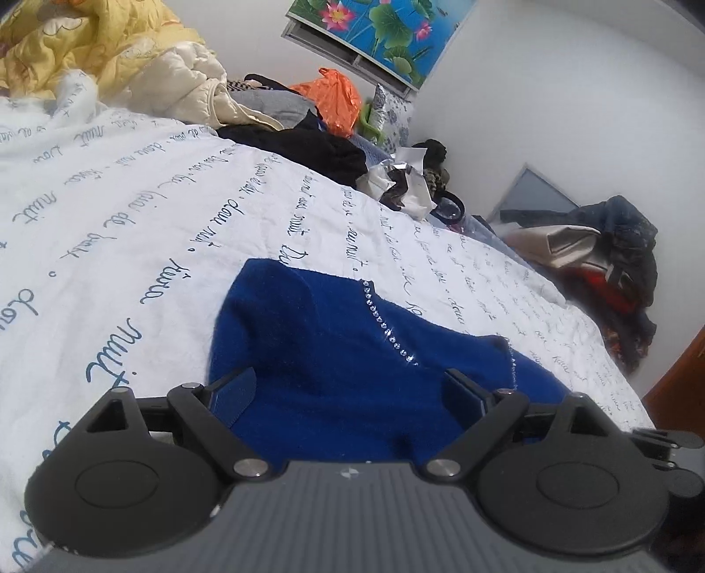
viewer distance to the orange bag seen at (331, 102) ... 1156 mm
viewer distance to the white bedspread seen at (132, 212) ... 203 mm
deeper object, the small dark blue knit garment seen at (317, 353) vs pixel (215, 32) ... Pixel (215, 32)
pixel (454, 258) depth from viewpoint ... 507 mm
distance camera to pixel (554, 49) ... 1680 mm
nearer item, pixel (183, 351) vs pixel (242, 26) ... Pixel (183, 351)
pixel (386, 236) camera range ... 430 mm
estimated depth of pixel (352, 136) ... 1226 mm
